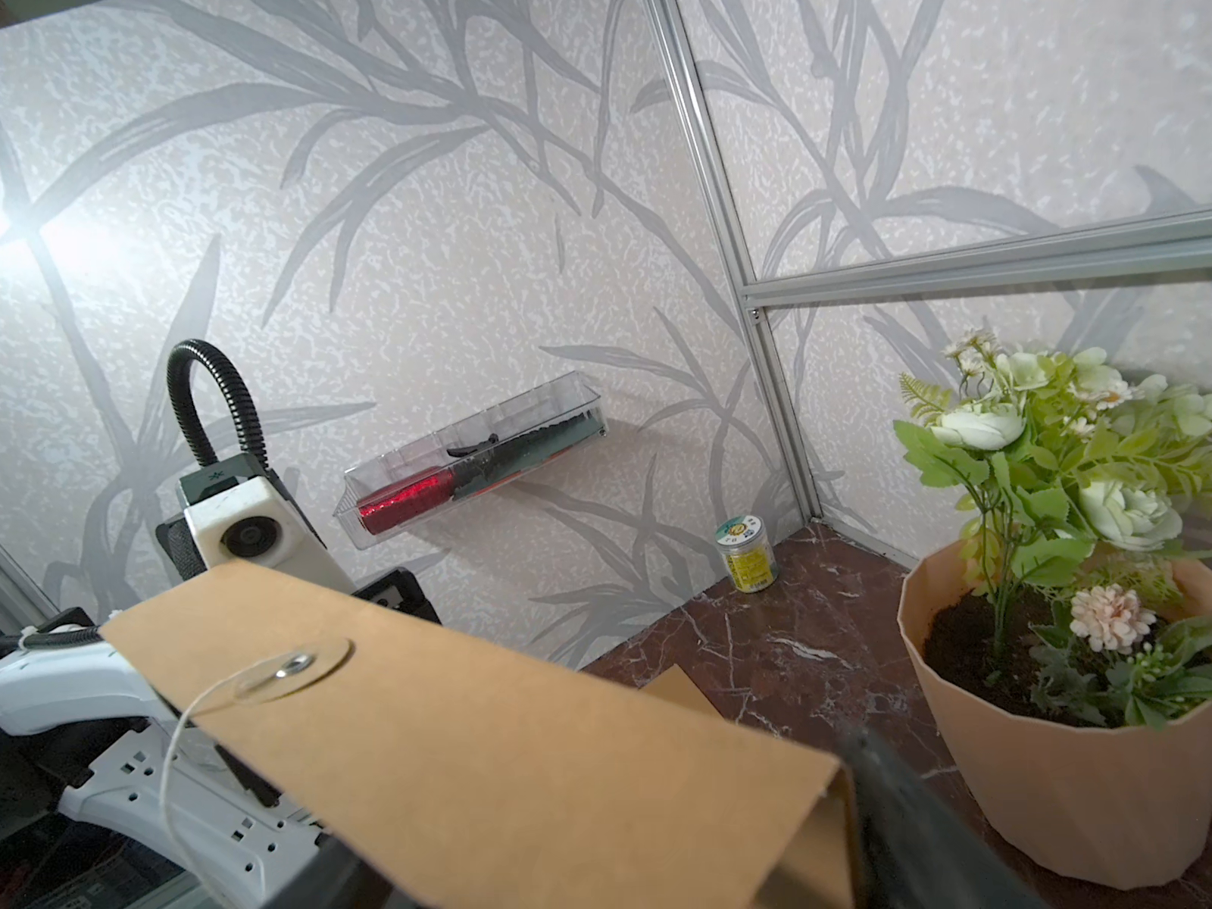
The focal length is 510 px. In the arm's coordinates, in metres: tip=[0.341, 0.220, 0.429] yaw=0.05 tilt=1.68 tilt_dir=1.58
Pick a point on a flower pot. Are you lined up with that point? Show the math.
Flower pot: pixel (1100, 800)
Where the gripper would land if lowered vertically: (650, 749)
Gap right in the picture ≈ 0.185 m
Gap up in the picture ≈ 0.161 m, ignoring height (the point only appears below the landing spot because of the viewpoint)
Picture right, in the arm's axes = (cos(yaw), sin(yaw)) = (cos(0.05), sin(0.05)) = (0.999, 0.050)
Picture up, in the arm's axes = (-sin(yaw), cos(yaw)) = (-0.050, 0.999)
Move = gap right × picture right + gap up × picture up = 0.185 × (0.999, 0.050) + 0.161 × (-0.050, 0.999) = (0.177, 0.170) m
Target = tip + move = (0.341, 0.220) + (0.177, 0.170) = (0.518, 0.390) m
Distance to move = √(0.177² + 0.170²) = 0.245 m
Lined up (within 0.02 m)? 0.245 ≥ 0.02, so no
